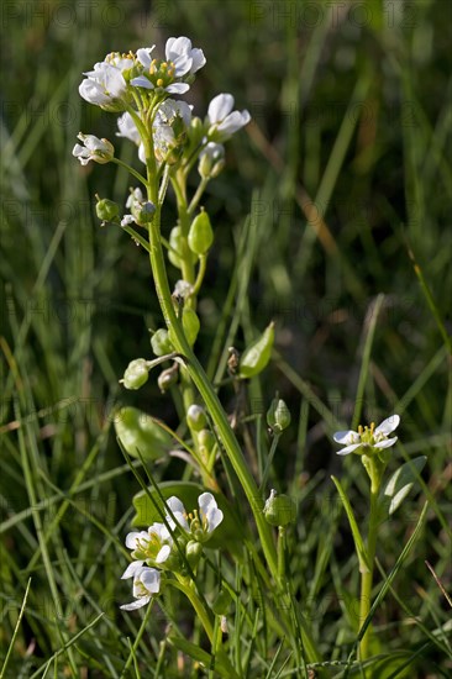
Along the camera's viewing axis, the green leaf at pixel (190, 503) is 29.2 cm out.
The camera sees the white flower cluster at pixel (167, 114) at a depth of 27.0 cm.
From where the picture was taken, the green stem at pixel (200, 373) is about 26.3 cm away.
